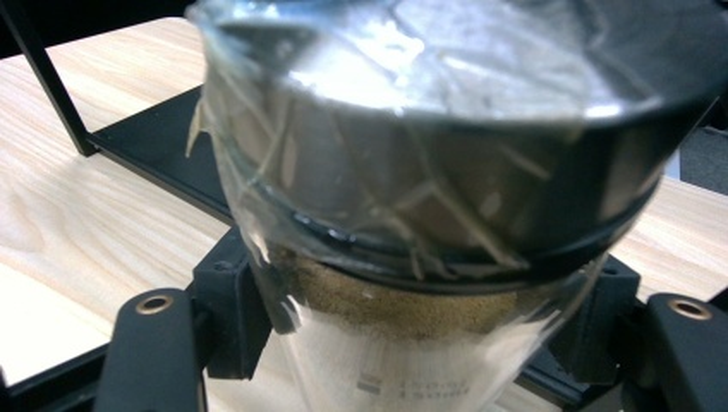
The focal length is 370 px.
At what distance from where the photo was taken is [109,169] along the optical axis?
0.284 metres

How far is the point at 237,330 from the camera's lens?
73 mm

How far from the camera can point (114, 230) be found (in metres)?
0.238

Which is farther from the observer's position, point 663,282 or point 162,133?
point 162,133

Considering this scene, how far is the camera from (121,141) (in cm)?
29.9

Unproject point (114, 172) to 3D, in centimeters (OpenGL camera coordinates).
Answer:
(-18.9, 2.5, -28.1)

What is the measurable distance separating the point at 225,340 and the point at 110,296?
0.175 metres

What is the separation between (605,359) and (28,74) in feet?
1.704

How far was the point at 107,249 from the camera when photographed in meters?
0.226

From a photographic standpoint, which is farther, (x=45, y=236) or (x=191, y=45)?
(x=191, y=45)

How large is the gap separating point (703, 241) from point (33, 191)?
1.598 ft

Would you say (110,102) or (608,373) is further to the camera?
(110,102)

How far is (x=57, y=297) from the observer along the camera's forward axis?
200 millimetres

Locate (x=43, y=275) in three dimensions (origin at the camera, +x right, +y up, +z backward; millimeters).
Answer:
(-180, -39, -209)

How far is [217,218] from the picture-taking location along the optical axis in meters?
0.257

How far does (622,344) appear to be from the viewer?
0.071 m

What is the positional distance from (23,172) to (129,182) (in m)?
0.075

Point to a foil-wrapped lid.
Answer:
(430,136)
